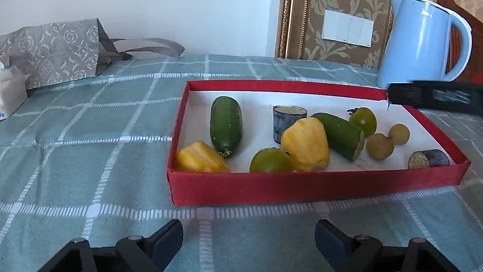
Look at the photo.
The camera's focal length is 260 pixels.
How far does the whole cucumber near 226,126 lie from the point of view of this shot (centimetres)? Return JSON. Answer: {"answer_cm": 23.8}
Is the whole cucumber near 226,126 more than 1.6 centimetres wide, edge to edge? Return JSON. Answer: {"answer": true}
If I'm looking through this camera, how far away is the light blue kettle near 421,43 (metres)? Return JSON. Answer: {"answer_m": 0.410}
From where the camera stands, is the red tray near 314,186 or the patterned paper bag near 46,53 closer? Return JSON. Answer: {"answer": "red tray"}
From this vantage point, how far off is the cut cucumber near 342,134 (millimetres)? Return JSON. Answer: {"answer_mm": 249}
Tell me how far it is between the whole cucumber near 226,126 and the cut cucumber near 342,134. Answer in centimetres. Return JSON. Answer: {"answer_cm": 11.7}
